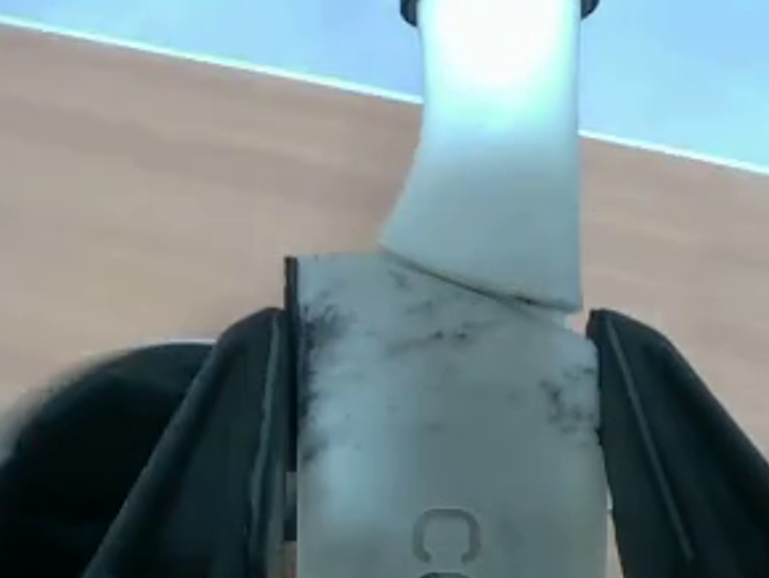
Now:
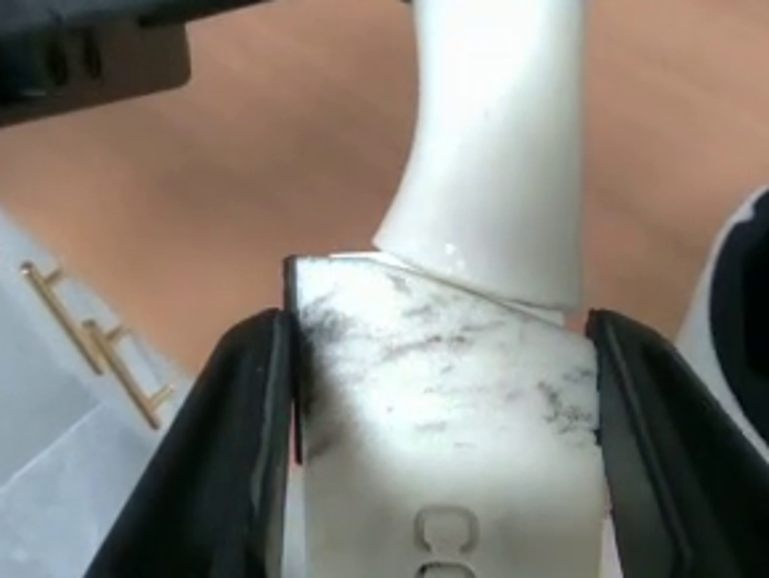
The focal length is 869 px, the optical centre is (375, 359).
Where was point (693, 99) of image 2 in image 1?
[165, 261]
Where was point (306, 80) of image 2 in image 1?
out of view
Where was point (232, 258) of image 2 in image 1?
out of view
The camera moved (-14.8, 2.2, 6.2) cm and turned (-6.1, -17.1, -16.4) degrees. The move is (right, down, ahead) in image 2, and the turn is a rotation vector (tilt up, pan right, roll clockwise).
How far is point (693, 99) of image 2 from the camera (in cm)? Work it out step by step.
Match in image 1: (165, 261)
Lens distortion: small
Without the rotation = (165, 261) rotated by (6.1, 17.1, 16.4) degrees = (473, 151)
Shift in x = 473 - 693 = -220 px
Pixels from centre = 473 - 375 = 98 px
Depth = (focal length * move right - pixels from centre * move ahead) / shift = (869 * (-14.8) - 98 * 6.2) / (-220) = (-12861.2 - 607.6) / (-220) = -13468.8 / (-220) = 61.2 cm
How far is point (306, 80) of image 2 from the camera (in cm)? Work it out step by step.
Match in image 1: out of view, so can't triangulate
Depth by eye: about 65.7 cm
